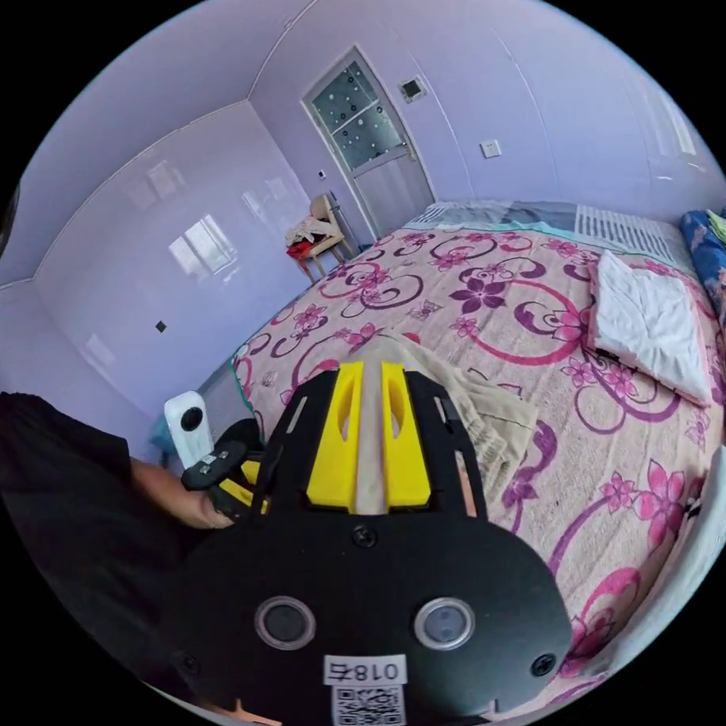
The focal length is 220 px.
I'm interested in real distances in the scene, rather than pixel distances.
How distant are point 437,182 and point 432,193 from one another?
0.362 ft

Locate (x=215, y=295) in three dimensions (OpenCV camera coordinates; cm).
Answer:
(-171.1, -78.6, 221.7)

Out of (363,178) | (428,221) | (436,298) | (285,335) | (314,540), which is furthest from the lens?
(363,178)

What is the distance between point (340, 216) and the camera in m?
2.175

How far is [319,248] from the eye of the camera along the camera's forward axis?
2.240 metres

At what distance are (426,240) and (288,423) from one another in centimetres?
104.1

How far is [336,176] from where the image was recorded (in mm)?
1794

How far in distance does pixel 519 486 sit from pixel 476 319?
0.357 metres

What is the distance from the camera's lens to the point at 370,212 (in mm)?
1966

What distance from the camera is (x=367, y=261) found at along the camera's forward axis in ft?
3.179

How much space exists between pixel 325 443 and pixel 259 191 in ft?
10.128

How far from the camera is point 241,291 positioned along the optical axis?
2.379 metres

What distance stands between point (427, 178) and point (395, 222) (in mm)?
614

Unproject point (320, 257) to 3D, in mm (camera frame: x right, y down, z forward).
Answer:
(-508, -1240, 2462)

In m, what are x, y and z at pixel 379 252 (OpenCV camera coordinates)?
(0.075, -0.526, 0.998)

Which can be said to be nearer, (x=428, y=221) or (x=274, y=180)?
(x=428, y=221)

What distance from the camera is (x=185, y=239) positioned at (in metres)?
1.786

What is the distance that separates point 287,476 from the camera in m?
0.064

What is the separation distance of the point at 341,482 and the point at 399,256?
95.4 cm

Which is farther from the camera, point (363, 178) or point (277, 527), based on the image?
point (363, 178)

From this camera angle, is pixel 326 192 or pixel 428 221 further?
pixel 326 192

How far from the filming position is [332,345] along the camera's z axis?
0.614 meters

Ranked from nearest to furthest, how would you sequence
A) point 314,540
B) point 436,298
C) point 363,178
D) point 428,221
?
point 314,540, point 436,298, point 428,221, point 363,178
